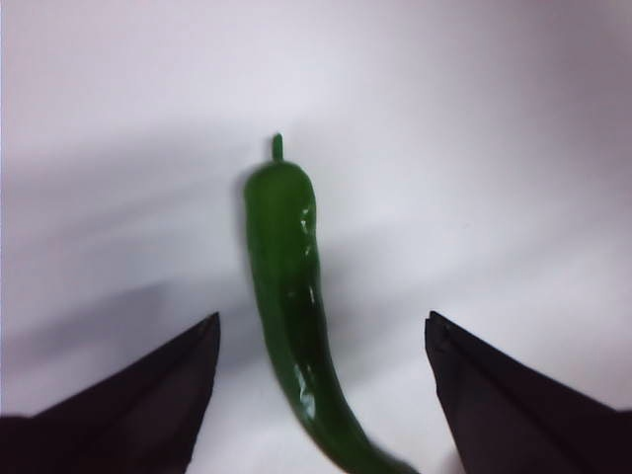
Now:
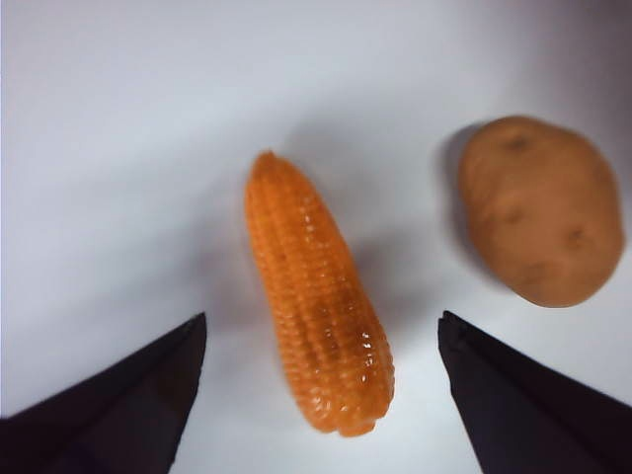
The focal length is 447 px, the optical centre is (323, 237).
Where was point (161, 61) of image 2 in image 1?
[75, 348]
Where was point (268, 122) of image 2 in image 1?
[218, 433]
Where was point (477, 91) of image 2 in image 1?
hidden
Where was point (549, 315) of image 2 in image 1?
out of view
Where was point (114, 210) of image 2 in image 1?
out of view
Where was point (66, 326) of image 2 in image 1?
out of view
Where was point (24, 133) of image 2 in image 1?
out of view
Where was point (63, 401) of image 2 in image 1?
on the gripper
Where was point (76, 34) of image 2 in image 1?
out of view
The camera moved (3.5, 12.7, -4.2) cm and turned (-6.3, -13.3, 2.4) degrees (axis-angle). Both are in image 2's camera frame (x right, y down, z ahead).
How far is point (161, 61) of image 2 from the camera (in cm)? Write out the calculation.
Match in image 1: (75, 348)
Lens distortion: small
Corrected for the turn = (75, 348) rotated by (6.3, 13.3, -2.4) degrees = (204, 296)
Disparity in y = 296 − 61 = 235 px
Pixels from centre = 296 − 237 = 59 px
Depth = (focal length × move down − pixels from centre × move ahead) ÷ disparity = (447 × 12.7 − 59 × (-4.2)) ÷ 235 = (5676.9 − (-247.8)) ÷ 235 = 5924.7 ÷ 235 = 25.2 cm
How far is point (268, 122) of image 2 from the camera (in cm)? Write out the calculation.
Match in image 1: (218, 433)
Lens distortion: small
Corrected for the turn = (218, 433) rotated by (6.3, 13.3, -2.4) degrees = (332, 375)
Disparity in y = 375 − 122 = 253 px
Pixels from centre = 375 − 237 = 138 px
Depth = (focal length × move down − pixels from centre × move ahead) ÷ disparity = (447 × 12.7 − 138 × (-4.2)) ÷ 253 = (5676.9 − (-579.6)) ÷ 253 = 6256.5 ÷ 253 = 24.7 cm
